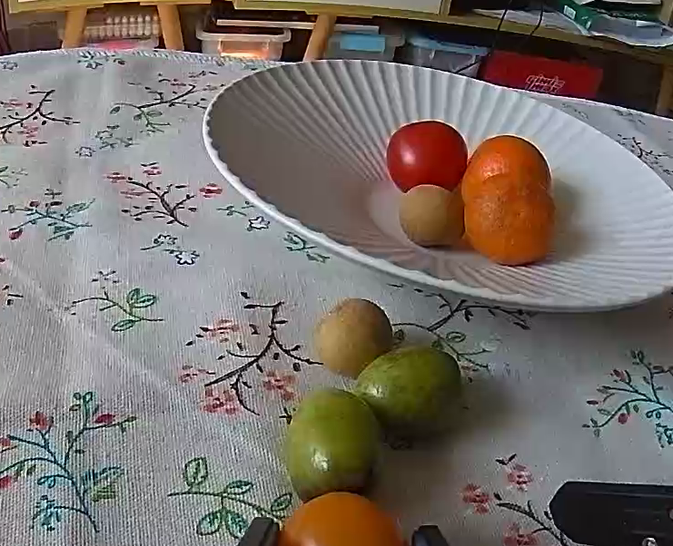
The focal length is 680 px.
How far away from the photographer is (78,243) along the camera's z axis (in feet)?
0.828

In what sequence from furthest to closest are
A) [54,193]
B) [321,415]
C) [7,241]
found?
[54,193], [7,241], [321,415]

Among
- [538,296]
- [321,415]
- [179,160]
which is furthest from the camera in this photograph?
[179,160]

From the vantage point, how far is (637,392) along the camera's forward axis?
229 millimetres

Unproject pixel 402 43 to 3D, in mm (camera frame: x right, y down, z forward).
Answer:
(125, -451, 1263)

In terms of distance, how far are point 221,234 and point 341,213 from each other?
49 millimetres

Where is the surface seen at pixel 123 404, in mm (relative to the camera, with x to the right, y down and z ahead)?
(-63, 38, 192)

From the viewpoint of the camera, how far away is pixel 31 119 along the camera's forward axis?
33.5 cm

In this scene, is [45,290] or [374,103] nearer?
[45,290]

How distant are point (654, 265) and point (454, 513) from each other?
0.433 ft

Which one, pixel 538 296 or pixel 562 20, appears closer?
pixel 538 296

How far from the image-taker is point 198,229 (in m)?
0.272

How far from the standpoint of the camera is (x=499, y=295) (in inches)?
7.50

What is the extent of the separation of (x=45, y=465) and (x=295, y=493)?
0.070 meters

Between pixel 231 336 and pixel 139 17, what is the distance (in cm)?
107.9

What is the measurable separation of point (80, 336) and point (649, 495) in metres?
0.179

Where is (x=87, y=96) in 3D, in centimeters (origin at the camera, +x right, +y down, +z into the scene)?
(-14.0, -10.4, 36.0)

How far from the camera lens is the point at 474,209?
10.11 inches

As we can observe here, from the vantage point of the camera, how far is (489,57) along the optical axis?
1336mm

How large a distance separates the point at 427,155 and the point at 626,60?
1.418m

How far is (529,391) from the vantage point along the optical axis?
0.732 ft

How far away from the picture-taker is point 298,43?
124.5cm

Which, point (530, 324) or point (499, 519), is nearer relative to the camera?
point (499, 519)
